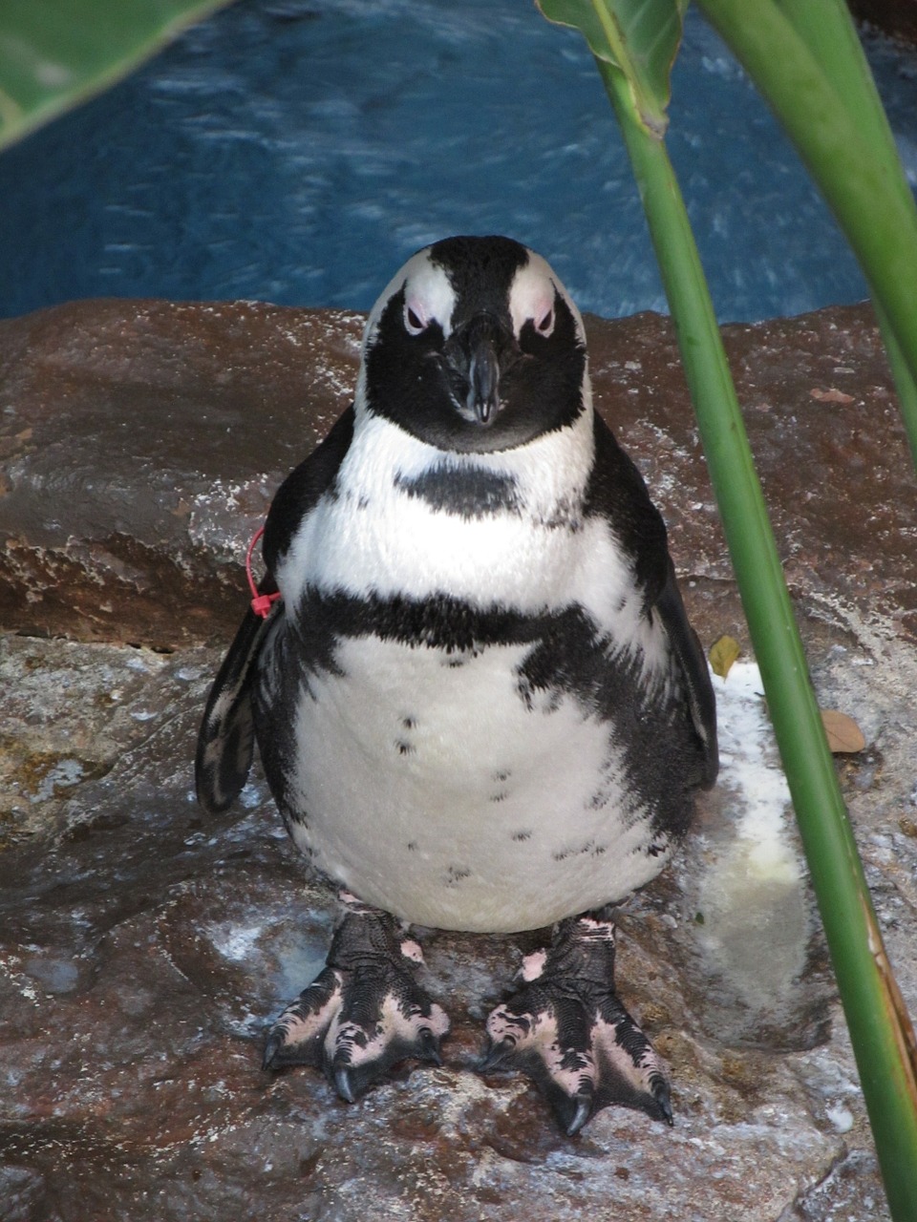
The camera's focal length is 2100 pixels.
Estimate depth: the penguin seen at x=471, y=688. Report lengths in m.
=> Roughly 1.098 m.
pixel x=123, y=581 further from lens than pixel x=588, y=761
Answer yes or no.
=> Yes.
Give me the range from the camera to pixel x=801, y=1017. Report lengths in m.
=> Roughly 1.287 m.
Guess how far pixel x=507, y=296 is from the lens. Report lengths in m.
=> Roughly 1.051 m.
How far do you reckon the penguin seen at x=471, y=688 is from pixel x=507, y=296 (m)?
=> Roughly 0.204 m.
